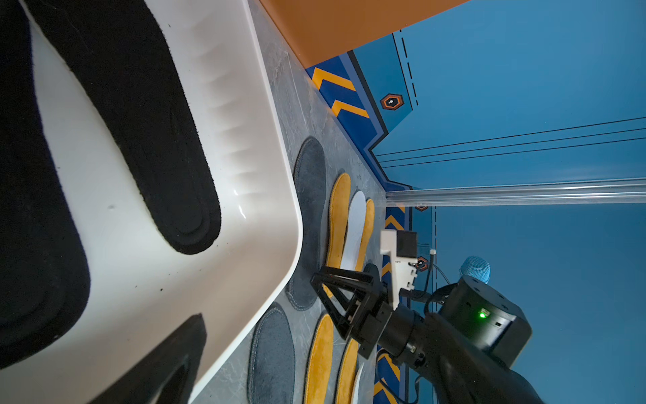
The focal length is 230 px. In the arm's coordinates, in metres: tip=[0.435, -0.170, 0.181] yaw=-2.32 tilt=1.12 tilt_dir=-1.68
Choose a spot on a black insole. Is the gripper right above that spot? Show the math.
Black insole: at (106, 37)
Spot straight below the gripper: (140, 279)
Error right in the image ~ -0.037 m
Error up in the image ~ 0.161 m
Image right, in the arm's axes = (cos(yaw), sin(yaw)) = (cos(-2.32), sin(-2.32)) = (-0.681, -0.732)
Image up, in the arm's axes = (-sin(yaw), cos(yaw)) = (0.732, -0.681)
Move = error right * image right + error up * image up = -0.037 * (-0.681, -0.732) + 0.161 * (0.732, -0.681) = (0.143, -0.083) m
Goal = tip + move = (0.435, -0.170) + (0.143, -0.083) = (0.578, -0.253) m
Distance to move = sqrt(0.143**2 + (-0.083)**2) = 0.165 m
Lined up (within 0.02 m)? 0.165 >= 0.02, so no
